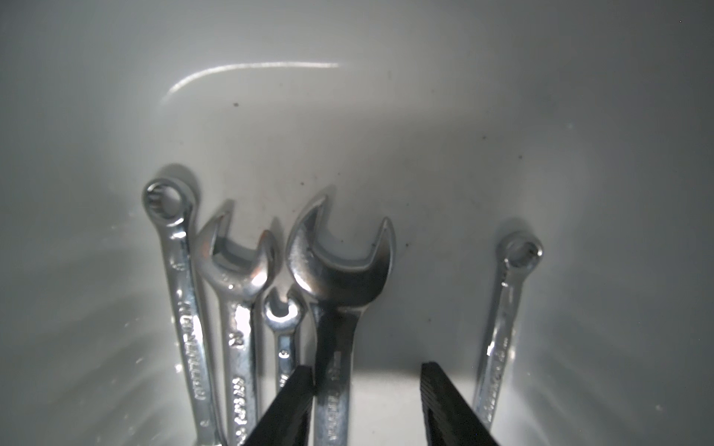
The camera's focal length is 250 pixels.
sideways move needed to align with the open-end wrench at (343, 284)? Roughly is fine. Spell it out.

Left by six millimetres.

The open-ended wrench at (283, 313) - right of the hand or not? Answer yes or no.

No.

How far is the open-ended wrench at (283, 313) displaced vertically from the end effector's aim, in the end effector frame? Roughly is fine. Spell it out.

Up by twenty millimetres.

How far ahead, along the approach direction, is the open-end wrench at (343, 284) from the gripper fingers? Roughly is fine. Spell it out.

Eight millimetres.

how far forward must the claw go to be level with the open-ended wrench at (283, 313)
Roughly is fine. Spell it out.

Eight millimetres.

